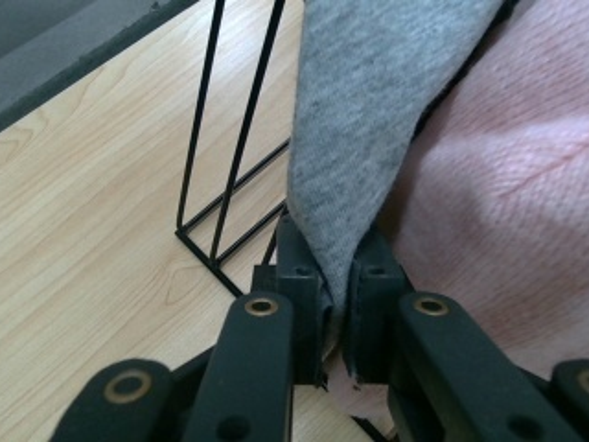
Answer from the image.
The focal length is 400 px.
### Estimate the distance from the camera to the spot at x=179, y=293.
8.6in.

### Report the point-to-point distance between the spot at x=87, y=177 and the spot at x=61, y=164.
0.9in.

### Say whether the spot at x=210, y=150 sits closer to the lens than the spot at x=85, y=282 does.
No.

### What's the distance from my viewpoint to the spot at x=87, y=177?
10.1in.

